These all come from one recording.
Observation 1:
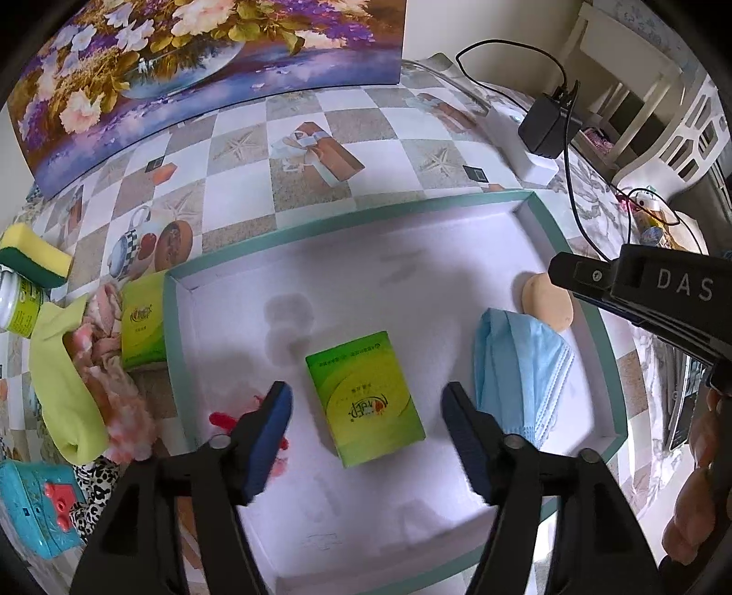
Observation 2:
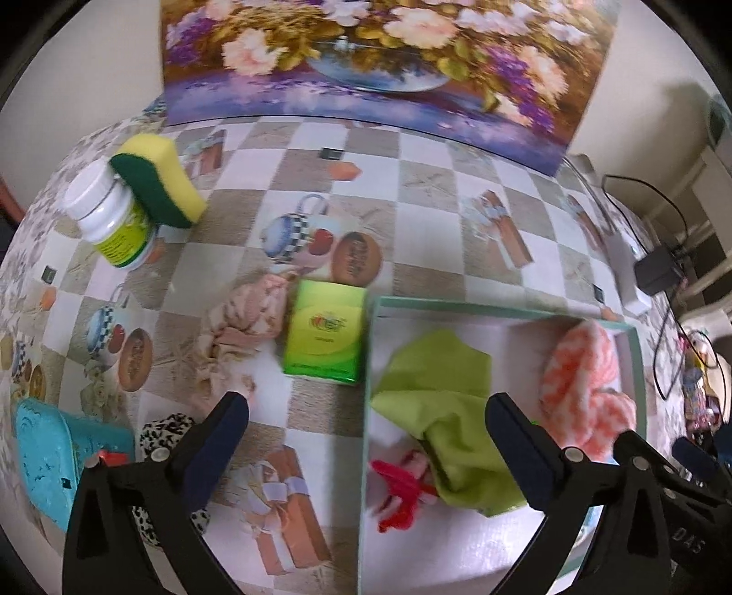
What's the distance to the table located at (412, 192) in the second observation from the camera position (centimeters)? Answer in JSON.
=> {"estimate_cm": 25.1}
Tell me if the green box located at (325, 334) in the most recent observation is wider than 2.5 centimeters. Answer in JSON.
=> {"estimate": true}
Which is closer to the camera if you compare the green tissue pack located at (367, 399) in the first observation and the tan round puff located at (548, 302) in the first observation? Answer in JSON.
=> {"estimate": "green tissue pack"}
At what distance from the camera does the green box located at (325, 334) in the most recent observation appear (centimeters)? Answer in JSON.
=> {"estimate_cm": 17.2}
